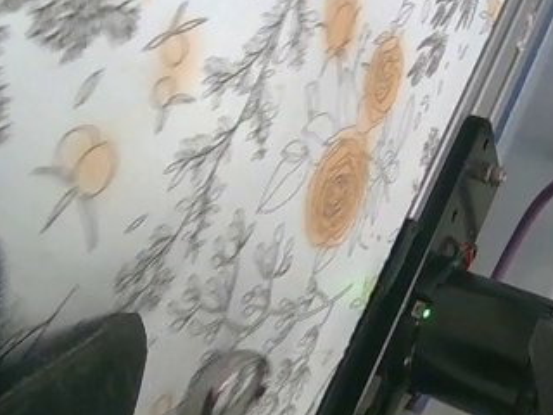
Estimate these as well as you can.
Pixel x=476, y=393 has a depth from the camera of 27.9 cm.
The distance from pixel x=422, y=156 to pixel x=87, y=348 is 18.6 cm.
The range from the camera to pixel x=298, y=313 is 22.3 cm.
Pixel x=422, y=156 is at a depth of 27.6 cm.
As for pixel x=109, y=287 and pixel x=87, y=348, the farther away is pixel x=109, y=287.
The camera sees pixel x=102, y=59 at a depth of 12.9 cm.
The estimated depth of pixel x=156, y=6 from the camera is 13.6 cm.
